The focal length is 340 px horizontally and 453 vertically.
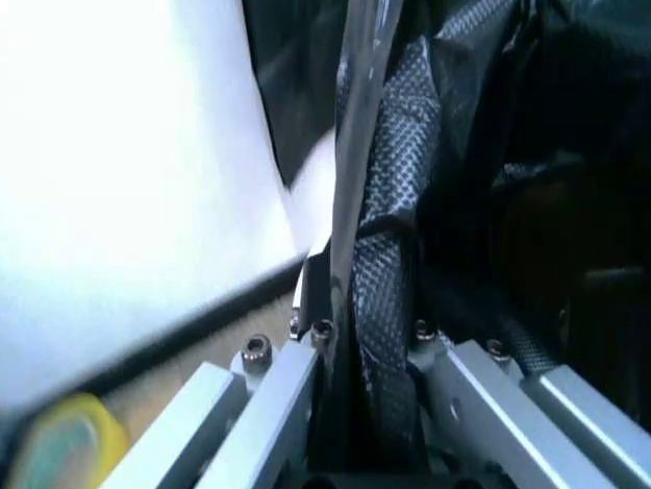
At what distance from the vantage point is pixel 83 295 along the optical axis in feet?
1.357

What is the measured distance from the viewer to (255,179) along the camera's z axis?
1.433 feet

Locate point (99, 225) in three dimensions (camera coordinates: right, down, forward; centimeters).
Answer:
(-25.9, -1.6, 38.3)

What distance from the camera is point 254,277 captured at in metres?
0.511

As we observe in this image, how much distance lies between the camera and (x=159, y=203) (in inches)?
15.75

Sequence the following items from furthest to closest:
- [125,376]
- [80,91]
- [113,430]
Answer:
1. [125,376]
2. [113,430]
3. [80,91]

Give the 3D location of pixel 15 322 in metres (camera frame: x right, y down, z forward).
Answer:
(-0.369, 0.070, 0.395)

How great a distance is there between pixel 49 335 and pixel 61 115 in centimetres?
22.5

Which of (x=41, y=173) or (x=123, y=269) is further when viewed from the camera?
(x=123, y=269)

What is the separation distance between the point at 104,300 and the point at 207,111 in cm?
23.1

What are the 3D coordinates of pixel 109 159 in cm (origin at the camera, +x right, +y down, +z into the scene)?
(-23.0, -6.8, 35.6)

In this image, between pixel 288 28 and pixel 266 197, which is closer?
pixel 288 28

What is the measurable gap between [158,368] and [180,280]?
132 millimetres

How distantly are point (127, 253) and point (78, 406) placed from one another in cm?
15.1

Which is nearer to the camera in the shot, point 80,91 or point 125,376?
point 80,91

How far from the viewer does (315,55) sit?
0.357 metres

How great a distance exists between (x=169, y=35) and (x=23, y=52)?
120 millimetres

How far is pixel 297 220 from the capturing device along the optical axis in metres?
0.493

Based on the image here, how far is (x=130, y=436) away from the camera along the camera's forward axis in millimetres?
417

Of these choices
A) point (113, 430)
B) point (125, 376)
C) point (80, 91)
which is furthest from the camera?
point (125, 376)

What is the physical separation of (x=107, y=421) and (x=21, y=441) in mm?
141

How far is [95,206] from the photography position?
0.372 meters

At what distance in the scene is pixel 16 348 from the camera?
1.344 ft
